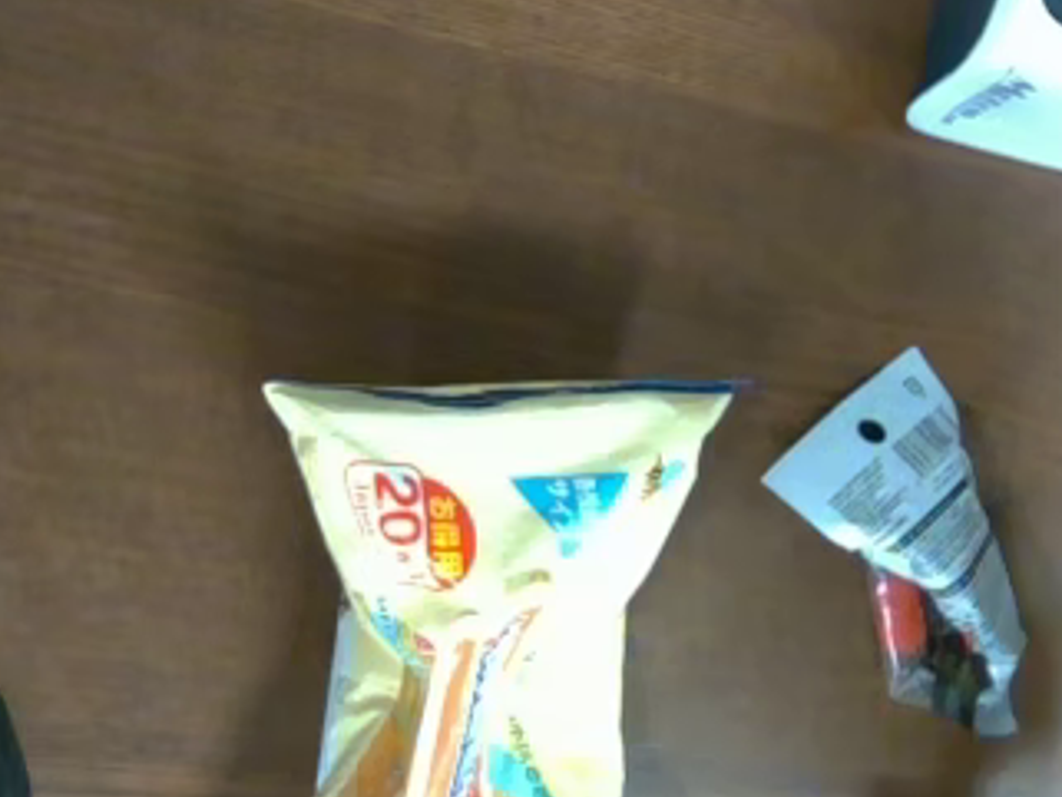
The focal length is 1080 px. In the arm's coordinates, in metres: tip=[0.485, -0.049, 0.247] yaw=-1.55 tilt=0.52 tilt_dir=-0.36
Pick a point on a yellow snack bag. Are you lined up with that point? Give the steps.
Yellow snack bag: at (501, 491)
Going straight down, the gripper lands at: (406, 511)
Offset right in the image ≈ 0.025 m
Offset up in the image ≈ 0.003 m
Image right, in the arm's axes = (cos(yaw), sin(yaw)) = (cos(-1.55), sin(-1.55)) = (0.021, -1.000)
Image up, in the arm's axes = (-sin(yaw), cos(yaw)) = (1.000, 0.021)
Move = offset right × image right + offset up × image up = 0.025 × (0.021, -1.000) + 0.003 × (1.000, 0.021) = (0.004, -0.025) m
Target = tip + move = (0.485, -0.049) + (0.004, -0.025) = (0.489, -0.074) m
Length of the move = √(0.004² + (-0.025)²) = 0.025 m
Lined up (within 0.02 m)? 0.025 ≥ 0.02, so no
